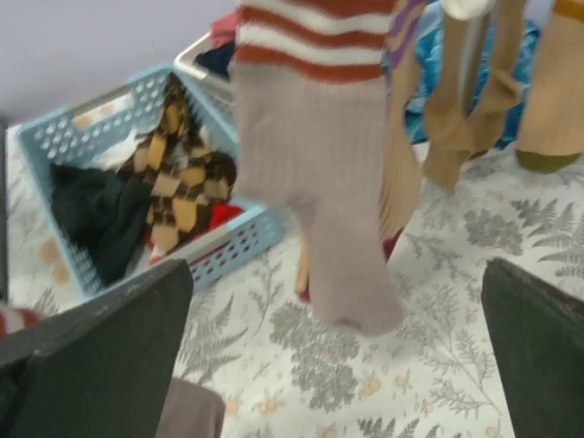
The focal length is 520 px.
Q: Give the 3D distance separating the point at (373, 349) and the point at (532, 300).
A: The distance is about 406mm.
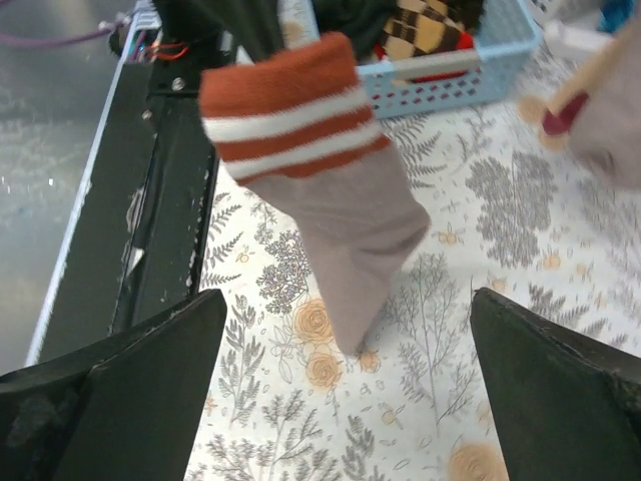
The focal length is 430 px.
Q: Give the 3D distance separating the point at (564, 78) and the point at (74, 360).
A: The distance is about 546mm.
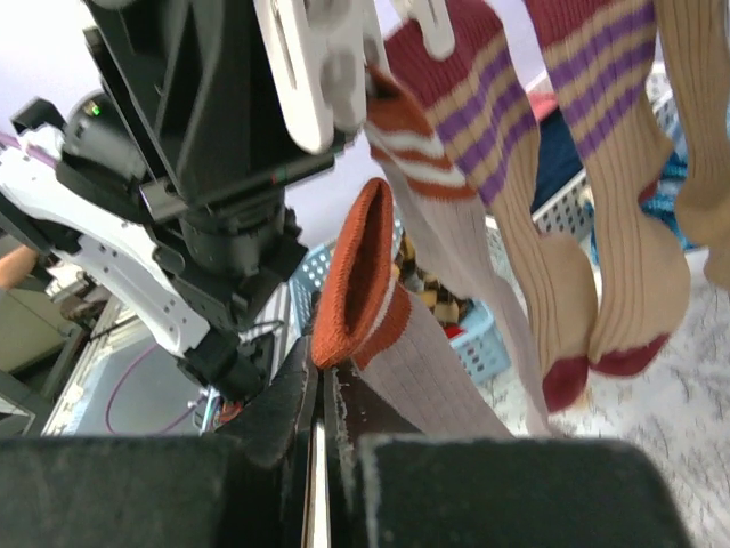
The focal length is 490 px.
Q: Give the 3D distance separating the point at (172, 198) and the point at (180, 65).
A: The distance is about 43mm.
